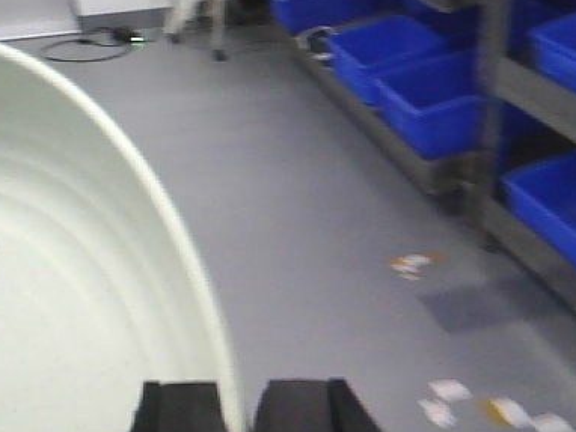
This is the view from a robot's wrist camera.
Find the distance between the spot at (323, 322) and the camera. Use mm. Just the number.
1799
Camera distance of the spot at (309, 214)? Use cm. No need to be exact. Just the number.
222
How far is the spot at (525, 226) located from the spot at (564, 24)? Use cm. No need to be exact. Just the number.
47
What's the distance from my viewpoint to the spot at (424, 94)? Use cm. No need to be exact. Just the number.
234
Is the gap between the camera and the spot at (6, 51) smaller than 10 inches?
Yep.
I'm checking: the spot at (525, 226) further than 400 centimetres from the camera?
Nope.
